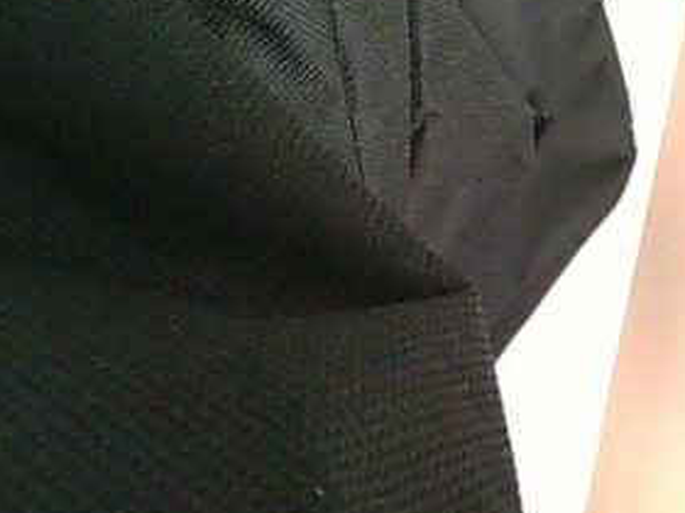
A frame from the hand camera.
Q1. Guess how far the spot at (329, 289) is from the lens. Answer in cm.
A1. 8.0 cm

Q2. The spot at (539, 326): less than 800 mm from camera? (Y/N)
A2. Y

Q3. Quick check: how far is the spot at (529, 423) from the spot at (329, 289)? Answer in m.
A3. 0.542 m

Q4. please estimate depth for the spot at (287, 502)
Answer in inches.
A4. 2.4 in

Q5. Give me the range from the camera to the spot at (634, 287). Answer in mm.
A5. 713 mm

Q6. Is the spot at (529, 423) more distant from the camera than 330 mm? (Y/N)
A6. Y

